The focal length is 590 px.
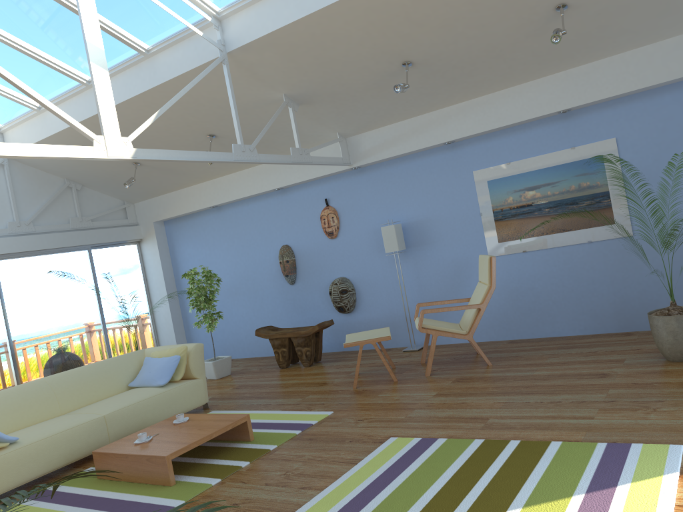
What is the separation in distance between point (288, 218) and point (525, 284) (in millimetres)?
3159

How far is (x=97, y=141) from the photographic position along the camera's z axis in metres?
4.13

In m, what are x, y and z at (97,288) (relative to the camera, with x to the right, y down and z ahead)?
(-3.16, 0.42, 7.64)

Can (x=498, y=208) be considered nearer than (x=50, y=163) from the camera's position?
Yes

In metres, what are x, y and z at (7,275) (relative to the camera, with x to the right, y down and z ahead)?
(-4.18, 0.24, 7.40)

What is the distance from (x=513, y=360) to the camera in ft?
17.8

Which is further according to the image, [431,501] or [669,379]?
[669,379]

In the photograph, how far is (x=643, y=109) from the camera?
17.7 feet

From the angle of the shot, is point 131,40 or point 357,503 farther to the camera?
point 131,40

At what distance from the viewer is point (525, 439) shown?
3493 mm

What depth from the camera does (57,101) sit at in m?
6.80

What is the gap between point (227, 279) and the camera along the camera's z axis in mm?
8486

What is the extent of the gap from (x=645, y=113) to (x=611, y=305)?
1.82 metres

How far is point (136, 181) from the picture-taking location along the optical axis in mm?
8252

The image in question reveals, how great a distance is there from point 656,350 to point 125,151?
4.48m

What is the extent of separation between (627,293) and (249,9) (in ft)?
14.4

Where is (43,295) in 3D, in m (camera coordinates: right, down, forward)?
(-3.90, 0.52, 7.74)

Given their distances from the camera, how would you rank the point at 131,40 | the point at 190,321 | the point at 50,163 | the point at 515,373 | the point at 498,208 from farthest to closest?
the point at 190,321, the point at 50,163, the point at 498,208, the point at 131,40, the point at 515,373

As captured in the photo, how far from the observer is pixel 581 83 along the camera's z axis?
5.48 metres

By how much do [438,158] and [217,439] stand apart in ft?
12.4

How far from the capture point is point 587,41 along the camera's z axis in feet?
16.8

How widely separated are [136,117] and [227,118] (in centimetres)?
101

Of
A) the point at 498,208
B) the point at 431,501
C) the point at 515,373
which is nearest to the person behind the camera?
the point at 431,501
